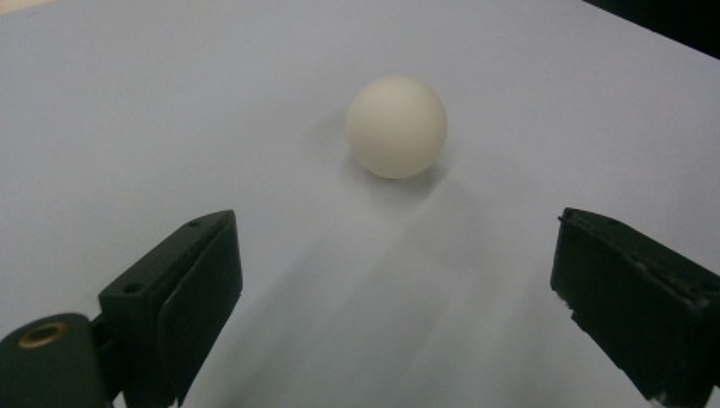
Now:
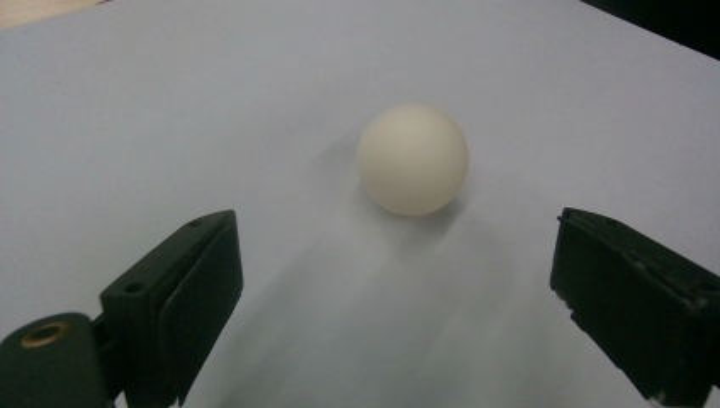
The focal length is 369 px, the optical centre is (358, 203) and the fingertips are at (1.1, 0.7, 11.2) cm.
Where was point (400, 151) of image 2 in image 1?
[385, 117]
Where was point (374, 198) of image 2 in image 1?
[363, 164]
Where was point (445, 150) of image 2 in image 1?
[426, 116]
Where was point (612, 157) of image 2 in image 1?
[597, 143]
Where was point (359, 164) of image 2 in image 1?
[348, 134]
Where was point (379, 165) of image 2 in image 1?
[367, 131]
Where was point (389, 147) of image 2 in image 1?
[375, 113]
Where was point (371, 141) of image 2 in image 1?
[358, 110]
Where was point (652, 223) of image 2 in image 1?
[643, 210]
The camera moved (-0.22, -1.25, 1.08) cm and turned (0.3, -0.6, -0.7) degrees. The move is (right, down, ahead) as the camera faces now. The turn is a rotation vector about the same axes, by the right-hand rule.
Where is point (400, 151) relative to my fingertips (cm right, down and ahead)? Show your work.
In image 1: (385, 117)
Lens distortion: small
Corrected for the turn = (385, 117) rotated by (-0.3, 0.6, 0.7) degrees = (390, 119)
Shift in y = 119 − 151 = -32 px
Pixels from centre = 119 − 203 = -84 px
Depth = (focal length × move down − pixels from centre × move ahead) ÷ shift = (369 × (-1.25) − (-84) × 1.08) ÷ (-32) = (-461.25 − (-90.72)) ÷ (-32) = -370.53 ÷ (-32) = 11.6 cm
Right of the camera = (x − centre x) × depth ÷ focal length = (400 − 358) × 11.6 ÷ 369 = 1.3 cm
Down from the camera = (y − centre y) × depth ÷ focal length = (151 − 203) × 11.6 ÷ 369 = -1.6 cm
From the fingertips = (right, down, depth) − fingertips = (1.3, -1.6, 11.6) − (1.1, 0.7, 11.2) = (0.2, -2.3, 0.4) cm
If I closed now, would that point be between the fingertips? no
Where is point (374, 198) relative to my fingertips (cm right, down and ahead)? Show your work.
In image 1: (363, 164)
Lens distortion: small
Corrected for the turn = (363, 164) rotated by (-0.3, 0.6, 0.7) degrees = (367, 166)
Shift in y = 166 − 198 = -32 px
Pixels from centre = 166 − 203 = -37 px
Depth = (focal length × move down − pixels from centre × move ahead) ÷ shift = (369 × (-1.25) − (-37) × 1.08) ÷ (-32) = (-461.25 − (-39.96)) ÷ (-32) = -421.29 ÷ (-32) = 13.2 cm
Right of the camera = (x − centre x) × depth ÷ focal length = (374 − 358) × 13.2 ÷ 369 = 0.6 cm
Down from the camera = (y − centre y) × depth ÷ focal length = (198 − 203) × 13.2 ÷ 369 = -0.2 cm
From the fingertips = (right, down, depth) − fingertips = (0.6, -0.2, 13.2) − (1.1, 0.7, 11.2) = (-0.5, -0.9, 2.0) cm
If I closed now, would that point be between the fingertips? no
